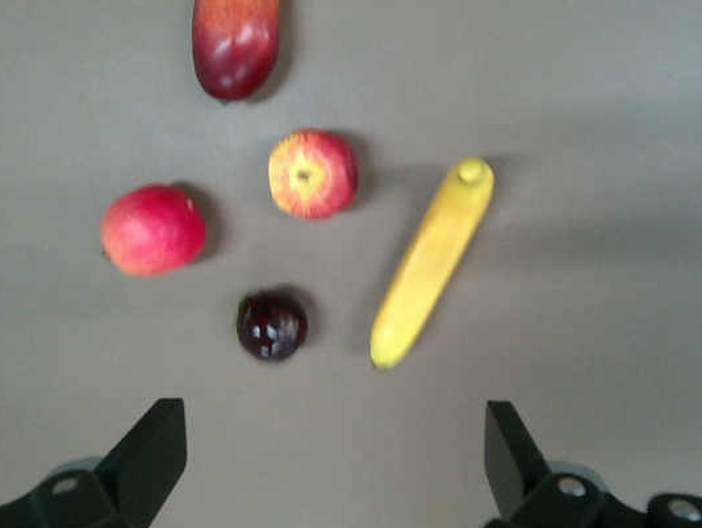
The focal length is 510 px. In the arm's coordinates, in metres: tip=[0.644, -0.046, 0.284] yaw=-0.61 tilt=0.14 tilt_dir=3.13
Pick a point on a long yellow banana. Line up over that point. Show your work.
Long yellow banana: at (458, 208)
Spot straight below the gripper: (394, 251)
Error right in the image ≈ 0.051 m
Error up in the image ≈ 0.043 m
Image right, in the arm's axes = (cos(yaw), sin(yaw)) = (cos(-0.61), sin(-0.61)) = (0.820, -0.573)
Image up, in the arm's axes = (-sin(yaw), cos(yaw)) = (0.573, 0.820)
Move = error right · image right + error up · image up = 0.051 · (0.820, -0.573) + 0.043 · (0.573, 0.820) = (0.066, 0.006) m
Goal = tip + move = (0.644, -0.046) + (0.066, 0.006) = (0.710, -0.040) m
Distance to move = √(0.066² + 0.006²) = 0.066 m
Lined up already (within 0.02 m)? 0.066 ≥ 0.02, so no
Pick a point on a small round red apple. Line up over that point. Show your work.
Small round red apple: at (154, 225)
Spot straight below the gripper: (394, 251)
Error right in the image ≈ -0.181 m
Error up in the image ≈ 0.032 m
Image right, in the arm's axes = (cos(yaw), sin(yaw)) = (cos(-0.61), sin(-0.61)) = (0.820, -0.573)
Image up, in the arm's axes = (-sin(yaw), cos(yaw)) = (0.573, 0.820)
Move = error right · image right + error up · image up = -0.181 · (0.820, -0.573) + 0.032 · (0.573, 0.820) = (-0.130, 0.130) m
Goal = tip + move = (0.644, -0.046) + (-0.130, 0.130) = (0.514, 0.084) m
Distance to move = √((-0.130)² + 0.130²) = 0.184 m
Lined up already (within 0.02 m)? 0.184 ≥ 0.02, so no
